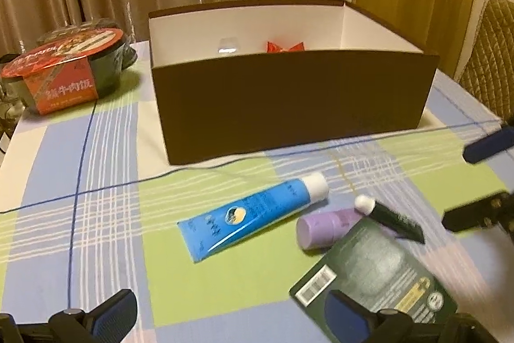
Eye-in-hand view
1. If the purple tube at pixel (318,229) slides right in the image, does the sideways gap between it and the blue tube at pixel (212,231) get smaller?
No.
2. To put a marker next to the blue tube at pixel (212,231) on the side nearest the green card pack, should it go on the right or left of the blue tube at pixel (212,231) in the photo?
Right.
